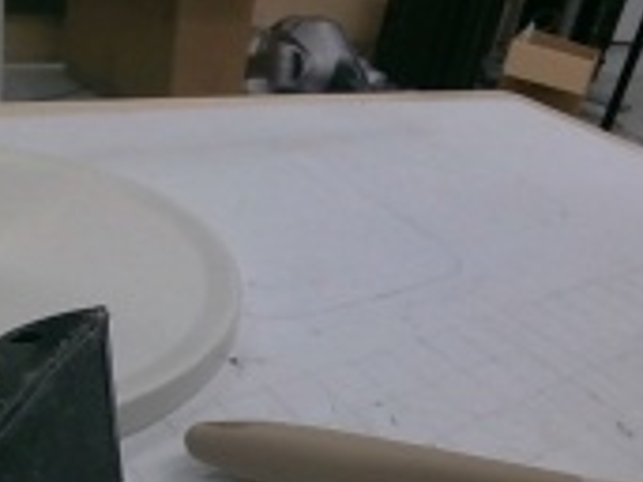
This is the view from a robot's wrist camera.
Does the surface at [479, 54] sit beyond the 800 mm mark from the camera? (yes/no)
yes
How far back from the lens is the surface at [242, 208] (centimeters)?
about 41.0 cm
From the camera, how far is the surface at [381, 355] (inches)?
about 12.3 in
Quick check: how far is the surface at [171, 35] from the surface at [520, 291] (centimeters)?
about 203.6 cm
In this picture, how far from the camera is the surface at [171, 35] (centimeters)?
about 227.7 cm
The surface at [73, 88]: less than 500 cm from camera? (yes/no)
yes
